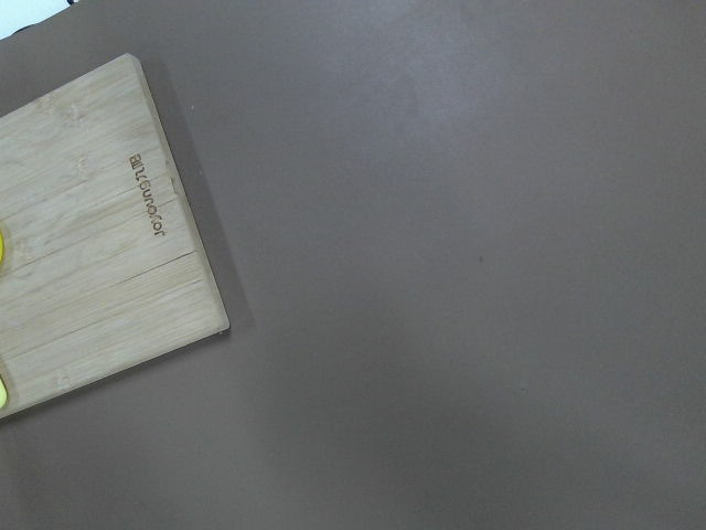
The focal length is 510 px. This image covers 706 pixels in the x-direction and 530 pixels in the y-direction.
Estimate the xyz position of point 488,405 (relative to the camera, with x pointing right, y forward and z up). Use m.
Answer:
(0.097, 0.367, -0.103)

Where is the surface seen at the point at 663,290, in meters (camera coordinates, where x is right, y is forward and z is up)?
(0.214, 0.350, -0.019)

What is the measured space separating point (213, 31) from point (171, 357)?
270 mm

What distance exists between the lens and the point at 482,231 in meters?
0.37

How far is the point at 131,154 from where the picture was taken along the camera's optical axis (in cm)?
41.1

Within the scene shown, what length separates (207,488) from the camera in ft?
1.32

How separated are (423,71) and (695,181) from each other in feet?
0.68

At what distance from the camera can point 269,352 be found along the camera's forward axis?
399 mm

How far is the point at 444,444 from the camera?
37.1cm

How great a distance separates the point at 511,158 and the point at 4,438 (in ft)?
1.57

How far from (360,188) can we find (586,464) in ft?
0.84

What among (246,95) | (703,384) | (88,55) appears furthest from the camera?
(88,55)

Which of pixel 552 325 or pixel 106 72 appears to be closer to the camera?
pixel 552 325

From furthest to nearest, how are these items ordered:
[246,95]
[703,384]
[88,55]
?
[88,55] → [246,95] → [703,384]

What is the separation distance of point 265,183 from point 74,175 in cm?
16.1

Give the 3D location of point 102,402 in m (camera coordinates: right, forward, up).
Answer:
(-0.208, 0.421, -0.115)

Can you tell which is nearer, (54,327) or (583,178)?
(583,178)

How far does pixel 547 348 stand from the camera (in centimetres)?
36.2

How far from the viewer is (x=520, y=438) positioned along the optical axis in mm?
362

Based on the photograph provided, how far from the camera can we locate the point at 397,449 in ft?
1.24

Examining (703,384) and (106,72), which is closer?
(703,384)

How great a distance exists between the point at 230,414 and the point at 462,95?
305 millimetres

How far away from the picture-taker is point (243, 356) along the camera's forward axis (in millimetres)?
402
